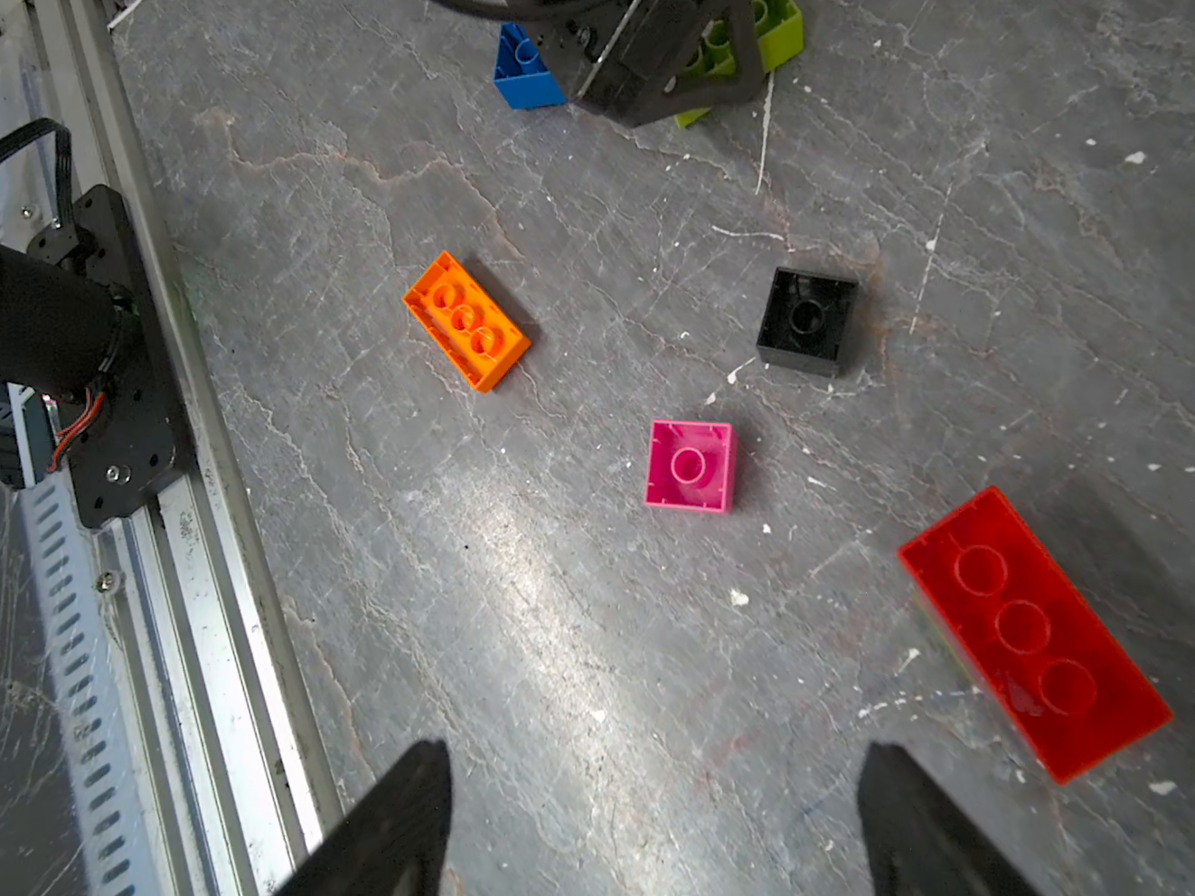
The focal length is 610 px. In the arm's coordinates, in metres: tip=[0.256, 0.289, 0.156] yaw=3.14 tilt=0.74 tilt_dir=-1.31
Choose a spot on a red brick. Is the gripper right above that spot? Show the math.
Red brick: at (1033, 631)
Where the gripper would land: (759, 665)
Offset right in the image ≈ 0.078 m
Offset up in the image ≈ 0.016 m
Image right, in the arm's axes = (cos(yaw), sin(yaw)) = (cos(3.14), sin(3.14)) = (-1.000, 0.002)
Image up, in the arm's axes = (-sin(yaw), cos(yaw)) = (-0.002, -1.000)
Move = offset right × image right + offset up × image up = 0.078 × (-1.000, 0.002) + 0.016 × (-0.002, -1.000) = (-0.078, -0.016) m
New position = tip + move = (0.256, 0.289) + (-0.078, -0.016) = (0.178, 0.273) m
Length of the move = √((-0.078)² + (-0.016)²) = 0.080 m
Lined up (within 0.02 m)? 0.080 ≥ 0.02, so no
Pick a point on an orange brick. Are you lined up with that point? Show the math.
Orange brick: at (469, 334)
Where the gripper would land: (759, 665)
Offset right in the image ≈ -0.128 m
Offset up in the image ≈ 0.131 m
Image right, in the arm's axes = (cos(yaw), sin(yaw)) = (cos(3.14), sin(3.14)) = (-1.000, 0.002)
Image up, in the arm's axes = (-sin(yaw), cos(yaw)) = (-0.002, -1.000)
Move = offset right × image right + offset up × image up = -0.128 × (-1.000, 0.002) + 0.131 × (-0.002, -1.000) = (0.128, -0.131) m
New position = tip + move = (0.256, 0.289) + (0.128, -0.131) = (0.384, 0.158) m
Length of the move = √(0.128² + (-0.131)²) = 0.183 m
Lined up (within 0.02 m)? 0.183 ≥ 0.02, so no
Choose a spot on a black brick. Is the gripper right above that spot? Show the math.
Black brick: at (807, 322)
Where the gripper would land: (759, 665)
Offset right in the image ≈ 0.024 m
Offset up in the image ≈ 0.120 m
Image right, in the arm's axes = (cos(yaw), sin(yaw)) = (cos(3.14), sin(3.14)) = (-1.000, 0.002)
Image up, in the arm's axes = (-sin(yaw), cos(yaw)) = (-0.002, -1.000)
Move = offset right × image right + offset up × image up = 0.024 × (-1.000, 0.002) + 0.120 × (-0.002, -1.000) = (-0.024, -0.120) m
New position = tip + move = (0.256, 0.289) + (-0.024, -0.120) = (0.232, 0.169) m
Length of the move = √((-0.024)² + (-0.120)²) = 0.122 m
Lined up (within 0.02 m)? 0.122 ≥ 0.02, so no
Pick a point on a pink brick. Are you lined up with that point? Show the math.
Pink brick: at (691, 466)
Where the gripper would land: (759, 665)
Offset right in the image ≈ -0.022 m
Offset up in the image ≈ 0.069 m
Image right, in the arm's axes = (cos(yaw), sin(yaw)) = (cos(3.14), sin(3.14)) = (-1.000, 0.002)
Image up, in the arm's axes = (-sin(yaw), cos(yaw)) = (-0.002, -1.000)
Move = offset right × image right + offset up × image up = -0.022 × (-1.000, 0.002) + 0.069 × (-0.002, -1.000) = (0.022, -0.069) m
New position = tip + move = (0.256, 0.289) + (0.022, -0.069) = (0.278, 0.220) m
Length of the move = √(0.022² + (-0.069)²) = 0.072 m
Lined up (within 0.02 m)? 0.072 ≥ 0.02, so no
